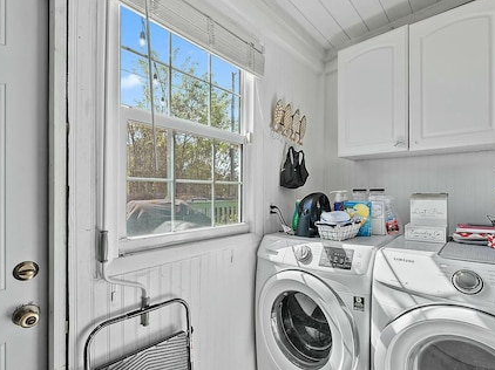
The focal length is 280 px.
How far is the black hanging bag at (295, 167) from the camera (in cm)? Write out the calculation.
Endpoints: (291, 146), (291, 189)
Actual size ≈ 31.9 cm
Size in the image = 189 − 146 = 43 px
Depth = focal length × actual size ÷ size in the image = 280 × 31.9 ÷ 43 = 207.7 cm
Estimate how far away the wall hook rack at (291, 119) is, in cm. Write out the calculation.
Endpoints: (276, 99), (302, 144)
Actual size ≈ 38.7 cm
Size in the image = √((302 − 276)² + (144 − 99)²) = 52 px
Depth = focal length × actual size ÷ size in the image = 280 × 38.7 ÷ 52 = 208.4 cm
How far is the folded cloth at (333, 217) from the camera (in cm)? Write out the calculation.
Endpoints: (320, 218), (350, 218)
Actual size ≈ 17.0 cm
Size in the image = 350 − 320 = 30 px
Depth = focal length × actual size ÷ size in the image = 280 × 17.0 ÷ 30 = 158.7 cm
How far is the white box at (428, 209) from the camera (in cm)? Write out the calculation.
Endpoints: (409, 209), (447, 209)
Actual size ≈ 22.8 cm
Size in the image = 447 − 409 = 38 px
Depth = focal length × actual size ÷ size in the image = 280 × 22.8 ÷ 38 = 168.0 cm
